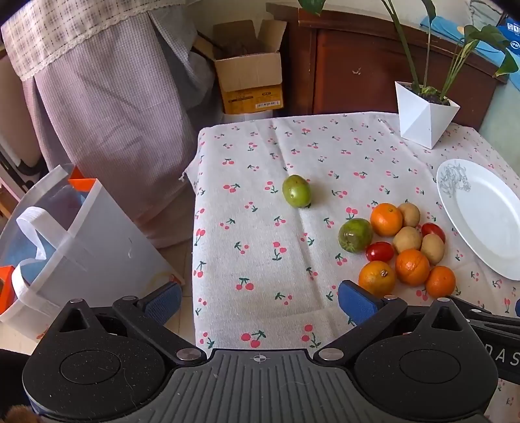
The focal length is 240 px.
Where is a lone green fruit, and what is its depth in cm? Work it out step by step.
Position in the image: (296, 190)
Edge pixels: (296, 174), (296, 207)
Span in the image = 207 - 174 = 33 px
Actual span: about 3.2 cm
Depth = focal length * actual span / span in the image = 240 * 3.2 / 33 = 23.3 cm
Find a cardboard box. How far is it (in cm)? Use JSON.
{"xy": [248, 75], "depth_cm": 40.2}
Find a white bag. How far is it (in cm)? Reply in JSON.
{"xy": [75, 240], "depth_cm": 22.2}
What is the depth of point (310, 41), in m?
0.268
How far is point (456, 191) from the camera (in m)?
0.240
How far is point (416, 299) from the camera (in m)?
0.173
